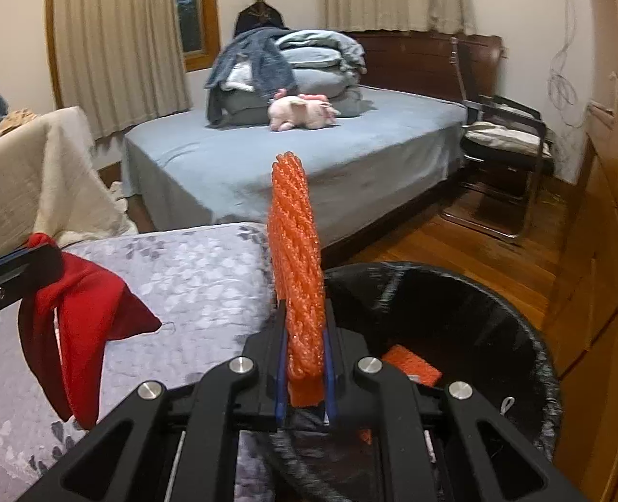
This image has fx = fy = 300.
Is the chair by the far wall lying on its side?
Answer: No, it's upright
What is the direct line distance between the point at (462, 62) and the black plastic bag @ (485, 307), in centimeters?
Answer: About 125.1 cm
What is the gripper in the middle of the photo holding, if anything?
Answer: An orange, ridged, shiny object
Please compute the straight-line distance between the grey floral quilt @ (187, 269) and the point at (114, 173). Report lengths in centimeters.
Answer: About 242.0 cm
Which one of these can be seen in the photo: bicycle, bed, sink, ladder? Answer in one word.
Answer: Bed
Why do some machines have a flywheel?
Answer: A flywheel stores energy as it spins, which helps keep the machine's speed steady.
Find the distance between the black plastic bag @ (485, 307) and the camera. Report lengths in centimeters.
Answer: About 33.5 cm
